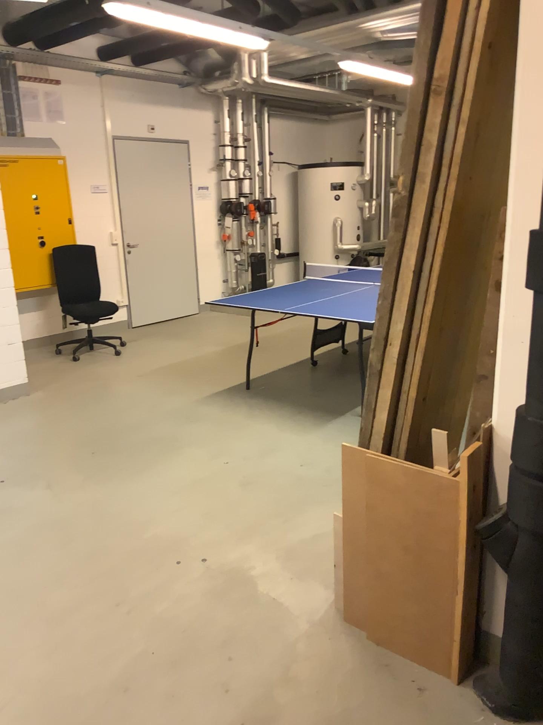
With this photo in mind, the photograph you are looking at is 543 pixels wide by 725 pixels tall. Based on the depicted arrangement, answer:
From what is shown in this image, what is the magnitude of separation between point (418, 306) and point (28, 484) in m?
2.51

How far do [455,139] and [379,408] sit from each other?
885mm

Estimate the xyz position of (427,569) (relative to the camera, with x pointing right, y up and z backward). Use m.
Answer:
(0.50, -0.68, -1.91)

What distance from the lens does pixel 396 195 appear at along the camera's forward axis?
1.83 meters

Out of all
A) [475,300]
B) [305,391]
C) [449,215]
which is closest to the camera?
[449,215]

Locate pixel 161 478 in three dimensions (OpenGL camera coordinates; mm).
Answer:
(-617, -701, -3391)

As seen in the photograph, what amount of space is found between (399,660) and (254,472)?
1541 millimetres

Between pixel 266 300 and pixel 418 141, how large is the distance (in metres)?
3.02

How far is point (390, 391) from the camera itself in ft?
6.63

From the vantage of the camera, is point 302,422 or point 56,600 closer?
point 56,600

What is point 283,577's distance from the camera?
8.09ft

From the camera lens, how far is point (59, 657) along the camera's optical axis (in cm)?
208

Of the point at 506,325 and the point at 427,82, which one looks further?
the point at 506,325

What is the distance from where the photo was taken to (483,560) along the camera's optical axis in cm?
190

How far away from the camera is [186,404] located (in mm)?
4566

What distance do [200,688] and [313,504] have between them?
1.25 meters

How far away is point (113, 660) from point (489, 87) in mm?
2214

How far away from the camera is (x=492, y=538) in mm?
1731

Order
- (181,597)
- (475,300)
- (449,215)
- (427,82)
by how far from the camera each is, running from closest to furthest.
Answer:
(427,82), (449,215), (475,300), (181,597)

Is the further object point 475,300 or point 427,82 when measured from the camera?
point 475,300

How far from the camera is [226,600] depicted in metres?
2.34

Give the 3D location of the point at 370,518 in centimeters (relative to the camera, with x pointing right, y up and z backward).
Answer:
(34, -56, -206)

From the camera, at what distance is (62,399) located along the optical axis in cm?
472
